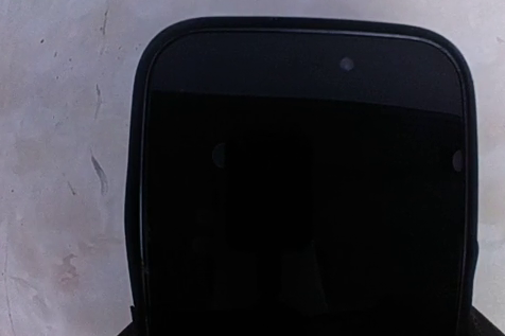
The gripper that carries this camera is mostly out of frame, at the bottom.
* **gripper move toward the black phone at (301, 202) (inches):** left 0.0 / up 1.3 / forward 0.4
